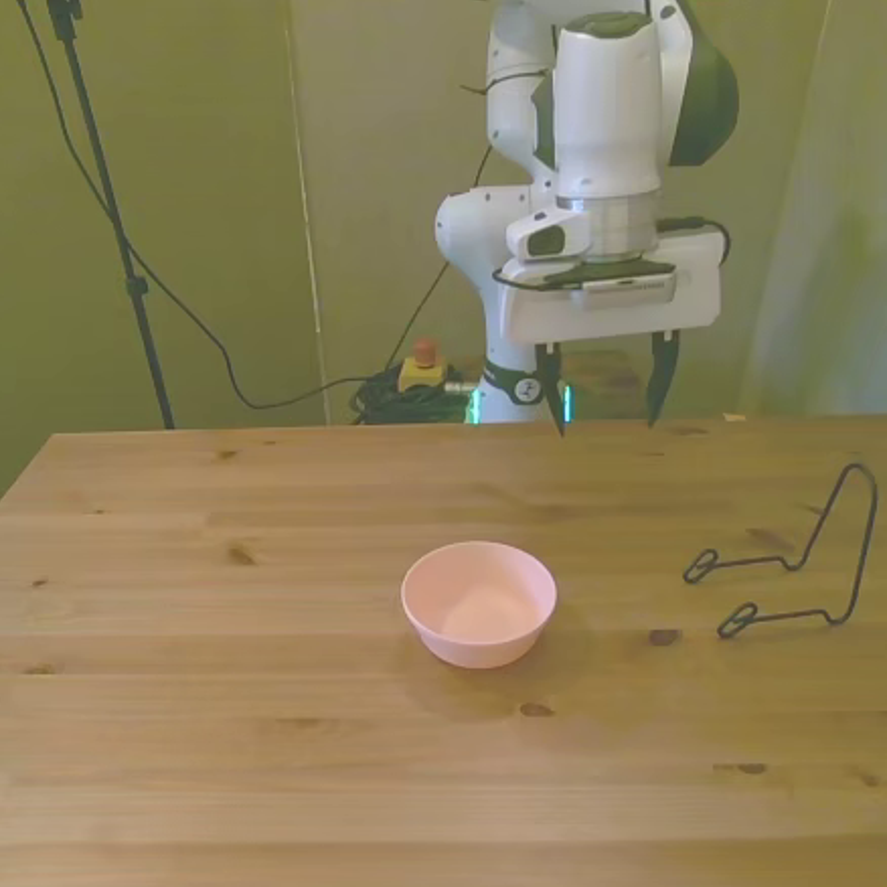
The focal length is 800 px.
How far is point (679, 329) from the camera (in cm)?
72.5
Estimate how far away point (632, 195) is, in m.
0.66
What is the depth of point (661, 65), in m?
0.62
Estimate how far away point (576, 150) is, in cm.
64.0
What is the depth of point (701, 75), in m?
0.68
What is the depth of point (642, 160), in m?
0.64
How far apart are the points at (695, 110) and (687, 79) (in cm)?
2.6
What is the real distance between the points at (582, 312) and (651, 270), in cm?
6.7
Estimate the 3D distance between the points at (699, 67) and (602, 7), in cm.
17.6
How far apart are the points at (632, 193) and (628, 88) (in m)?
0.08
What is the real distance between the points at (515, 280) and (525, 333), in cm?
5.1
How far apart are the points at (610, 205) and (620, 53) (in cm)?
10.8
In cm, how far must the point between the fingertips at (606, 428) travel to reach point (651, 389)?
5.5
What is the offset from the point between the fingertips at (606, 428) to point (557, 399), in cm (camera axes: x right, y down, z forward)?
-5.2, -2.5, -2.5
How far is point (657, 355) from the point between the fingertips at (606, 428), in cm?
8.6
